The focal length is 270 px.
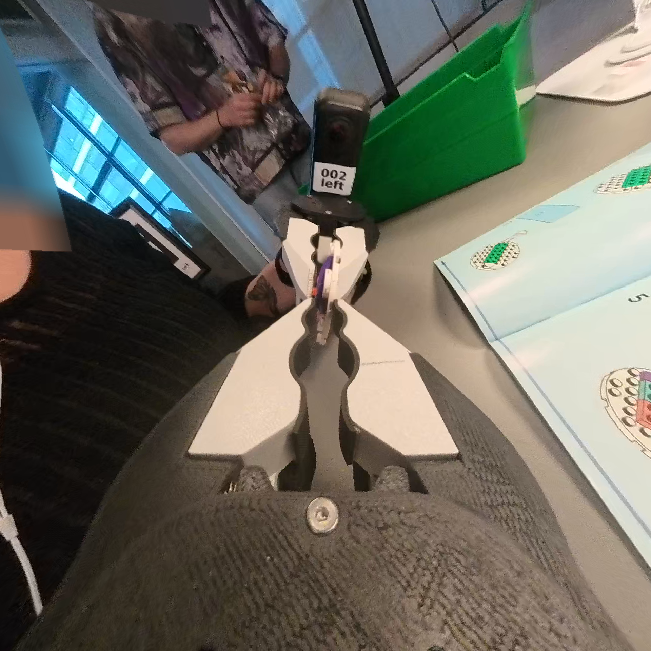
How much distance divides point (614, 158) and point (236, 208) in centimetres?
313.8

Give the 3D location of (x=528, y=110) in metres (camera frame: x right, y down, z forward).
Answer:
(0.252, -0.267, 0.340)

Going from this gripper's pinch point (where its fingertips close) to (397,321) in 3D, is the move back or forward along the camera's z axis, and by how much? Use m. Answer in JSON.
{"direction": "forward", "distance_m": 0.078}

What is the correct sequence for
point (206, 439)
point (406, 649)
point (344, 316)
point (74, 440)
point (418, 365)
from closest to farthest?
point (406, 649) → point (206, 439) → point (418, 365) → point (344, 316) → point (74, 440)

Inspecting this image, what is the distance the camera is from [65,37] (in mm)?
2208

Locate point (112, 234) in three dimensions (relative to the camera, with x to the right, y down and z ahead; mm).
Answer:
(-212, -90, 271)

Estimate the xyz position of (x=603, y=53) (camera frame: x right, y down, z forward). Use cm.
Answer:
(34.0, -33.4, 33.5)

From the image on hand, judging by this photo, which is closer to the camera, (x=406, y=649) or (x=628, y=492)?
(x=406, y=649)

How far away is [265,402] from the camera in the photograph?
0.08 meters

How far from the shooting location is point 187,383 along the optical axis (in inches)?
8.67

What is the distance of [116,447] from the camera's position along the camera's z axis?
6.64 inches

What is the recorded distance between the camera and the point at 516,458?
0.06 meters

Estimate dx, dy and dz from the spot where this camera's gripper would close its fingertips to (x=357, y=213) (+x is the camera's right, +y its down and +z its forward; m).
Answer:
(0.030, -0.090, 0.100)

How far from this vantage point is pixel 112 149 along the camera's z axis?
299.4cm

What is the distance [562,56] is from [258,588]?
9.613ft

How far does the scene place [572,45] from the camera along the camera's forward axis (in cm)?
173.9

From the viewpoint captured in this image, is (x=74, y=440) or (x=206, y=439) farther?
(x=74, y=440)

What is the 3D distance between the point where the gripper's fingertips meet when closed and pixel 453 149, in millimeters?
262

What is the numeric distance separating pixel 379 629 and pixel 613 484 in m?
0.11

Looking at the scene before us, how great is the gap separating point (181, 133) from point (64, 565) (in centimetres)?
129.3

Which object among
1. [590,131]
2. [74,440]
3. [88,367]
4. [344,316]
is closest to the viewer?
[344,316]

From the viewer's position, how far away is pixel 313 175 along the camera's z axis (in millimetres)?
261

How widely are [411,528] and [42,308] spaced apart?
10.27 inches

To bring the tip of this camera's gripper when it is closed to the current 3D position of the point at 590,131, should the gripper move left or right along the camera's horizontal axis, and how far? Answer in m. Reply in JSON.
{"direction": "right", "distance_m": 0.242}

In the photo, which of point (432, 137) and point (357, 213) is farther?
point (432, 137)

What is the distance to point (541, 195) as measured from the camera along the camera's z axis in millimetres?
229

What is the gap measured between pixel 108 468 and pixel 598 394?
25.4 cm
